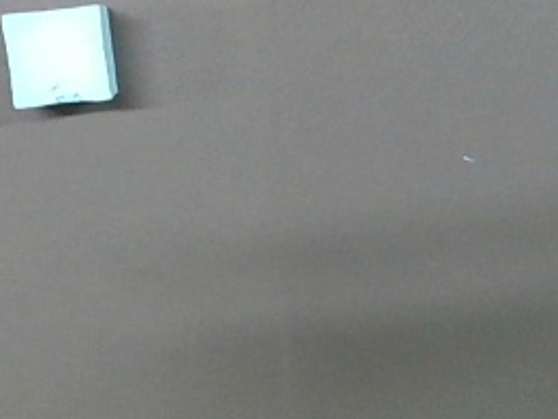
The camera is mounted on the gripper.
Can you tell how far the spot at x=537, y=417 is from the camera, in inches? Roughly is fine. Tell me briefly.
Approximately 25 inches.

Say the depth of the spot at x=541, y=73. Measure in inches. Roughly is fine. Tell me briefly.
About 24 inches from the camera.

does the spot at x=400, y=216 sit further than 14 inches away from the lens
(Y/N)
Y

